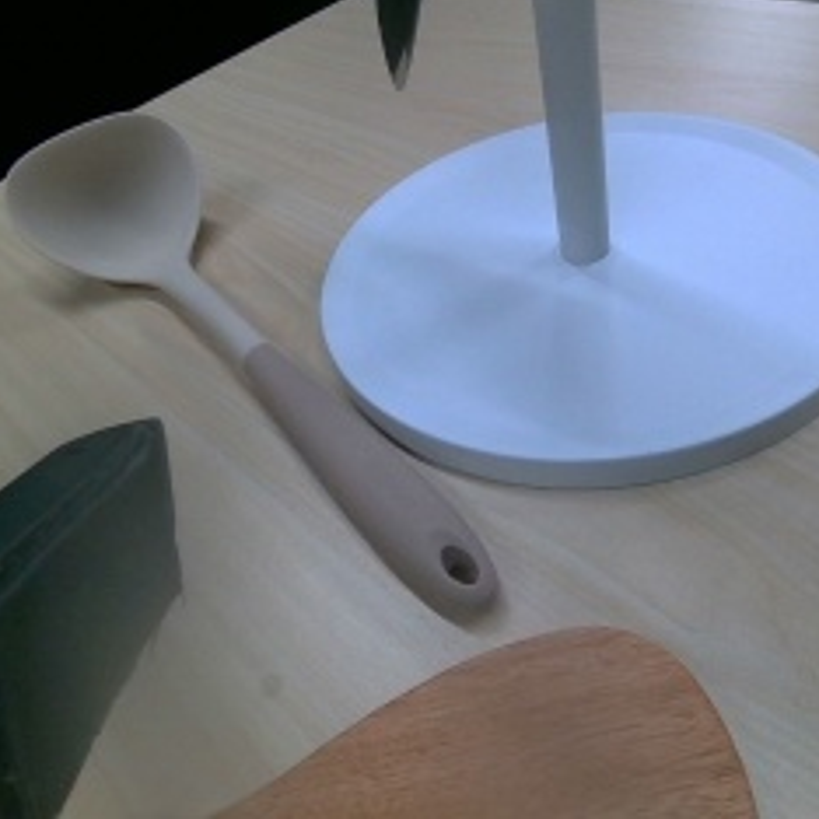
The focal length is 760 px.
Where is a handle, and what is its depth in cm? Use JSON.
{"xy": [414, 530], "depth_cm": 21.2}
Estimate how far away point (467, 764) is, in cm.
17.1
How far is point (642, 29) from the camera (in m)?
0.45
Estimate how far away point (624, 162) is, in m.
0.33
